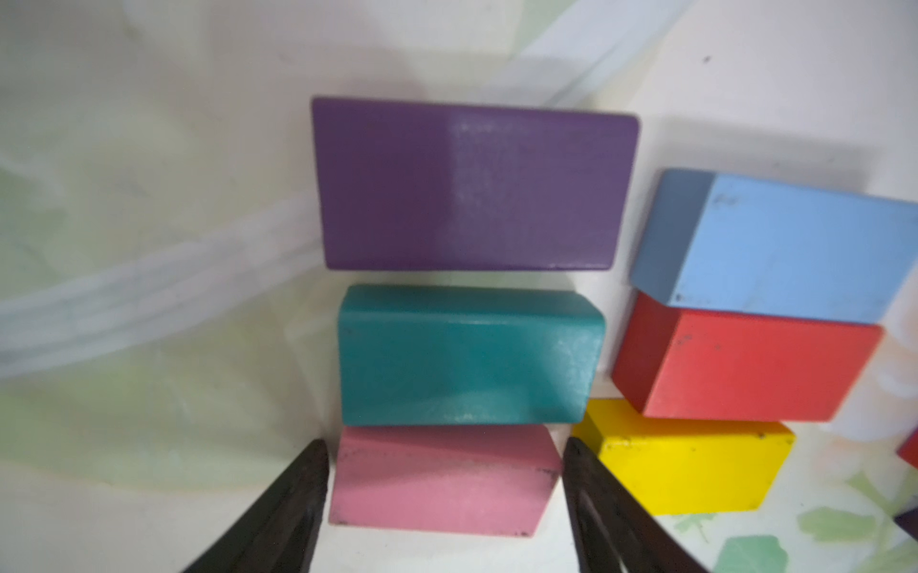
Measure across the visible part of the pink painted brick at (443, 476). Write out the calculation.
Physical span ≈ 5.7 cm
Opposite edges: (336, 473), (556, 481)
Span in the image = √((556 - 336)² + (481 - 473)²) = 220 px
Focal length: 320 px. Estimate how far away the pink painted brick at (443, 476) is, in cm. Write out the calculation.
Depth = focal length · physical span / span in the image = 320 · 5.7 / 220 = 8.3 cm
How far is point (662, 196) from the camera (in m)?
0.075
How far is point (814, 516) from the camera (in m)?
0.134
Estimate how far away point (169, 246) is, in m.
0.074
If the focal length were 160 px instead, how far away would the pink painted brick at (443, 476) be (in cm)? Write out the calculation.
Depth = focal length · physical span / span in the image = 160 · 5.7 / 220 = 4.1 cm
